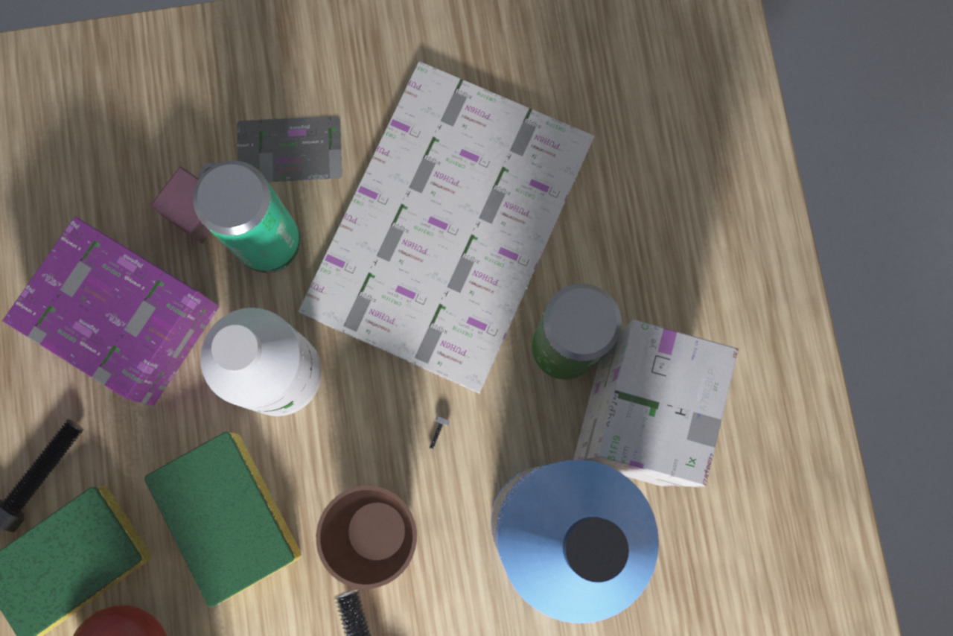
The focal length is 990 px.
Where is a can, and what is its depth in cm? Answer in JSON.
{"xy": [575, 331], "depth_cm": 66.5}
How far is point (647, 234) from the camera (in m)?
0.814
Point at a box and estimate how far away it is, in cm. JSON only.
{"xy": [657, 406], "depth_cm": 63.5}
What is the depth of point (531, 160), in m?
0.813
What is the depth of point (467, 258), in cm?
79.9
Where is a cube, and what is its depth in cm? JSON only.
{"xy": [181, 205], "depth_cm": 77.5}
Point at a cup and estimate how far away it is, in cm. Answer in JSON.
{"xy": [366, 537], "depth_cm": 76.9}
